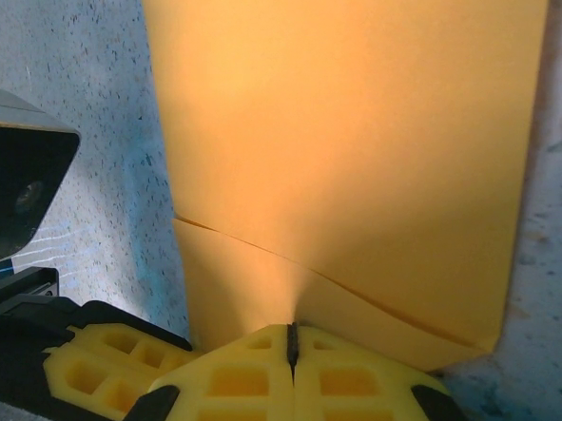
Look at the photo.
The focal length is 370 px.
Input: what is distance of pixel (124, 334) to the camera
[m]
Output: 0.122 m.
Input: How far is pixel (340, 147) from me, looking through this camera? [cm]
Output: 7.3 cm.
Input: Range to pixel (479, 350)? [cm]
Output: 6.1 cm.
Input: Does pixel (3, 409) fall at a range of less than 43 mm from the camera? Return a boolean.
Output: False
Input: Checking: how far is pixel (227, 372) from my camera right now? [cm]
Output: 7.1 cm.
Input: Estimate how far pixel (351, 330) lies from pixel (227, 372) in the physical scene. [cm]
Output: 2.7 cm.
